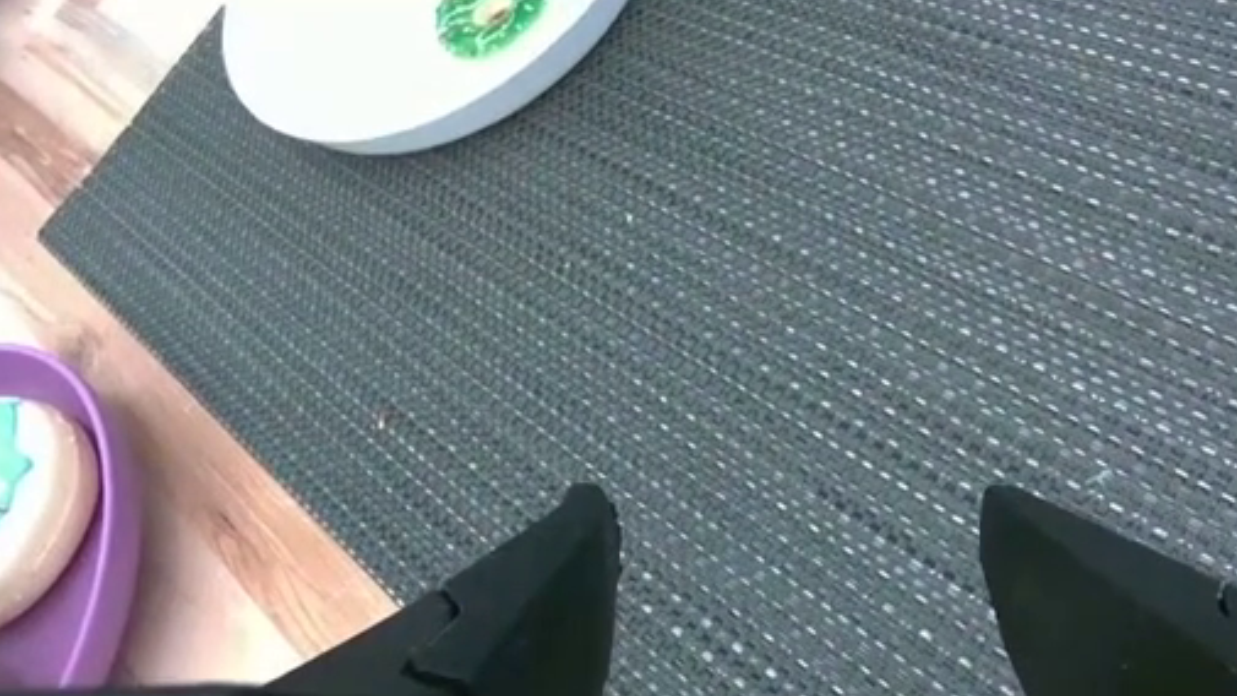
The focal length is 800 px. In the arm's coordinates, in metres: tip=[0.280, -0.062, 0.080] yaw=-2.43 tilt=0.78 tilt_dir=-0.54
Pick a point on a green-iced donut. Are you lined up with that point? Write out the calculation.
Green-iced donut: at (493, 3)
Where the gripper would land if it went straight down: (893, 594)
Error right in the image ≈ -0.125 m
Error up in the image ≈ 0.208 m
Image right, in the arm's axes = (cos(yaw), sin(yaw)) = (cos(-2.43), sin(-2.43)) = (-0.757, -0.653)
Image up, in the arm's axes = (-sin(yaw), cos(yaw)) = (0.653, -0.757)
Move = error right · image right + error up · image up = -0.125 · (-0.757, -0.653) + 0.208 · (0.653, -0.757) = (0.230, -0.076) m
Goal = tip + move = (0.280, -0.062) + (0.230, -0.076) = (0.510, -0.138) m
Distance to move = √(0.230² + (-0.076)²) = 0.242 m
Lined up (within 0.02 m)? 0.242 ≥ 0.02, so no
